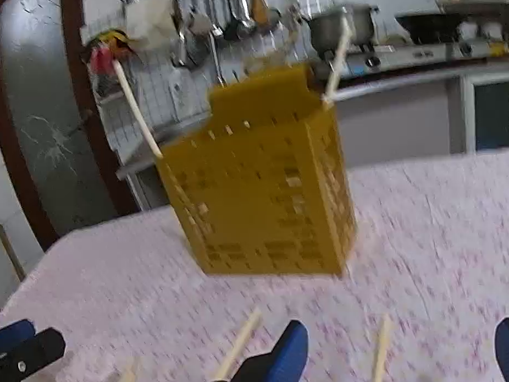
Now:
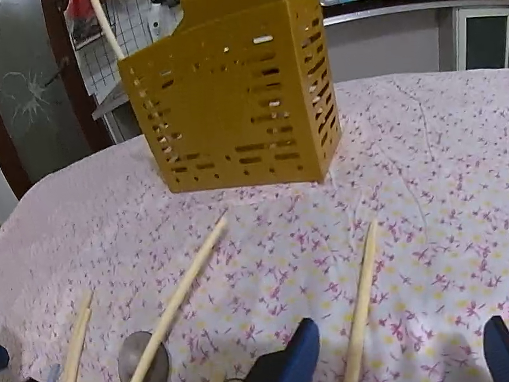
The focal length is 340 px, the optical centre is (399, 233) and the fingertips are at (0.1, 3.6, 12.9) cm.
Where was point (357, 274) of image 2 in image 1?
[372, 362]
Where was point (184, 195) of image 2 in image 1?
[217, 278]
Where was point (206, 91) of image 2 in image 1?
[237, 195]
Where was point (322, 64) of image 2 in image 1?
[338, 168]
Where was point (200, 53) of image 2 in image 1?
[231, 162]
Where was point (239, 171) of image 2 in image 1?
[268, 263]
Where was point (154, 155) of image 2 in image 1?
[187, 237]
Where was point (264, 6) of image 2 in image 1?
[286, 125]
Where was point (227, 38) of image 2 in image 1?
[255, 152]
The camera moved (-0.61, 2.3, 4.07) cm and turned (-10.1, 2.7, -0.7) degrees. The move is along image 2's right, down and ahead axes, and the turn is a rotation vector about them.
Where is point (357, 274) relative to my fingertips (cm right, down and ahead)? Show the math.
Match in image 1: (372, 362)
Lens distortion: too large to triangulate
Depth by eye: about 17.4 cm
Right of the camera = (x - centre x) * depth / focal length = (357 - 399) * 17.4 / 340 = -2.1 cm
Down from the camera = (y - centre y) * depth / focal length = (274 - 233) * 17.4 / 340 = 2.1 cm
Offset = (right, down, depth) - fingertips = (-2.1, 2.1, 17.4) - (0.1, 3.6, 12.9) = (-2.2, -1.5, 4.5) cm
If I closed now, would that point be between the fingertips? no
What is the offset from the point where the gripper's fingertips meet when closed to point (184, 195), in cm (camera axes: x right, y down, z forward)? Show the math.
Match in image 1: (217, 278)
Lens distortion: too large to triangulate
Depth by eye: about 24.8 cm
Right of the camera: about -18.5 cm
Down from the camera: about -3.3 cm
Offset = (right, down, depth) - fingertips = (-18.5, -3.3, 24.8) - (0.1, 3.6, 12.9) = (-18.6, -6.9, 11.9) cm
If I closed now, would that point be between the fingertips? no
